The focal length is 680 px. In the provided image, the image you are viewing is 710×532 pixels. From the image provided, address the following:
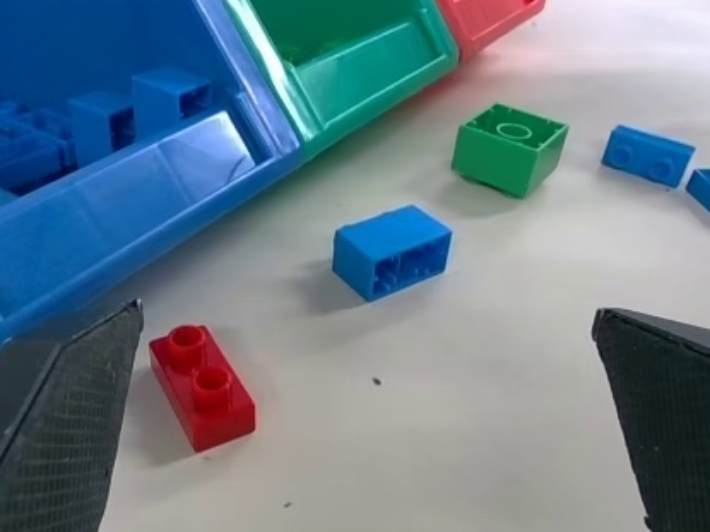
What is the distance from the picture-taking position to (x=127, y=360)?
0.096m

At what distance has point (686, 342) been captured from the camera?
0.083m

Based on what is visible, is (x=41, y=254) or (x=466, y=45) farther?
(x=466, y=45)

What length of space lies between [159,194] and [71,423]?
10.5cm

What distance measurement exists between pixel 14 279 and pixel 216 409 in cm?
5.1

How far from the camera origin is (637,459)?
0.306ft

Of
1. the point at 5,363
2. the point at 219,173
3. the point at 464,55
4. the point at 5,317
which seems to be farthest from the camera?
the point at 464,55

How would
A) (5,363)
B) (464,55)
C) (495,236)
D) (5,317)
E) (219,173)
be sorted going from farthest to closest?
(464,55) > (495,236) > (219,173) > (5,317) > (5,363)

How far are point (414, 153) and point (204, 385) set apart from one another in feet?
0.523

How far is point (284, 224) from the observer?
22.8 cm

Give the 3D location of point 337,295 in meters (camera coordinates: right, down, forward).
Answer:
(-0.005, 0.009, 0.201)

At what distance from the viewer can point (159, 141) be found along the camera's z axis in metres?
0.174

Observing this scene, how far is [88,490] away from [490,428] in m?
0.107

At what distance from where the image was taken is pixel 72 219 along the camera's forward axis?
15.1 centimetres

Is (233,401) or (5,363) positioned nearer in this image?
(5,363)

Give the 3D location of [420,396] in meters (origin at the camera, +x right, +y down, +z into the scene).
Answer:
(0.016, 0.033, 0.170)

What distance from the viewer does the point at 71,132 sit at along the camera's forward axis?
23.6 centimetres

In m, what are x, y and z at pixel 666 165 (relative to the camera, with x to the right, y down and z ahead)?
(0.124, -0.040, 0.275)

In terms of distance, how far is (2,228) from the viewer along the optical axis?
0.455ft

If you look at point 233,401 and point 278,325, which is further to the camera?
point 278,325

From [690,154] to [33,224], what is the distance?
9.41 inches

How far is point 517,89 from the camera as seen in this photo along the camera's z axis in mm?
346

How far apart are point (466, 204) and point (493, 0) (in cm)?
14.2
